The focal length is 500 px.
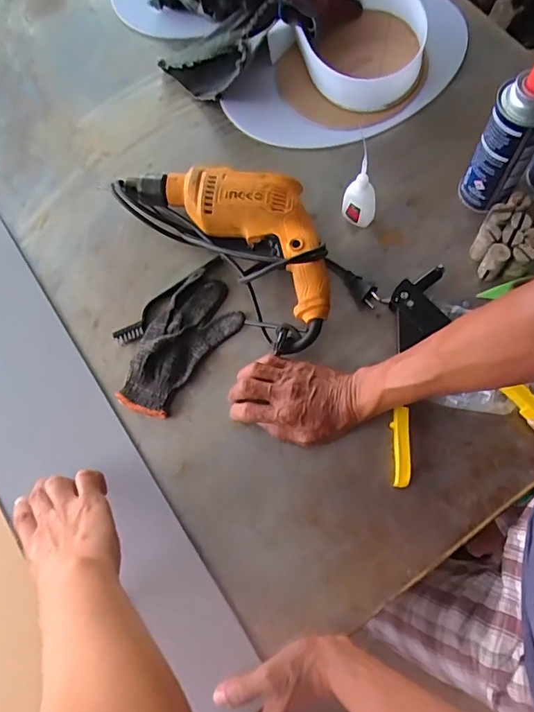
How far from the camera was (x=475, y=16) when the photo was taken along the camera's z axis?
68.4 centimetres

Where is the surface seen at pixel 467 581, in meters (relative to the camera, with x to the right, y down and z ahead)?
(0.242, 0.271, 0.590)

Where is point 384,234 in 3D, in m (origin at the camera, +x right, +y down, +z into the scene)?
(0.155, -0.159, 0.634)

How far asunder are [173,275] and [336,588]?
42.5cm

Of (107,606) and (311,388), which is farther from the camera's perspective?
(311,388)

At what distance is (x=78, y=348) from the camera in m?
0.632

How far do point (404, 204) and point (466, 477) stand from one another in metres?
0.356

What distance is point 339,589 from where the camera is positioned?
0.523m

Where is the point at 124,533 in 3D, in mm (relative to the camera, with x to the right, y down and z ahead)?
(-152, 191, 558)

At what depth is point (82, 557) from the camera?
1.322 feet

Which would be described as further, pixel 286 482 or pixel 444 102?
pixel 444 102

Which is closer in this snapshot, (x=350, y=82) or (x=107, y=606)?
(x=107, y=606)

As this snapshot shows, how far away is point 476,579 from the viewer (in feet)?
1.901

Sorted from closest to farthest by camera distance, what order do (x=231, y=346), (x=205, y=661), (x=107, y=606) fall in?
1. (x=107, y=606)
2. (x=205, y=661)
3. (x=231, y=346)

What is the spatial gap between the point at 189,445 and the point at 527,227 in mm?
480

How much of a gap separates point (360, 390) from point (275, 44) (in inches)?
21.67

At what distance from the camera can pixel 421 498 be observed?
541mm

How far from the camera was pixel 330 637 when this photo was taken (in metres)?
0.491

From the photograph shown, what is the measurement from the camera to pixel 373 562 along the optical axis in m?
0.527

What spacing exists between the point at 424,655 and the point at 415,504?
213 millimetres

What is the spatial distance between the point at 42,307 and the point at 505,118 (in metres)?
0.585

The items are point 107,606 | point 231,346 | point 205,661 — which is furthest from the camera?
point 231,346

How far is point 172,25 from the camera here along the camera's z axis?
30.16 inches
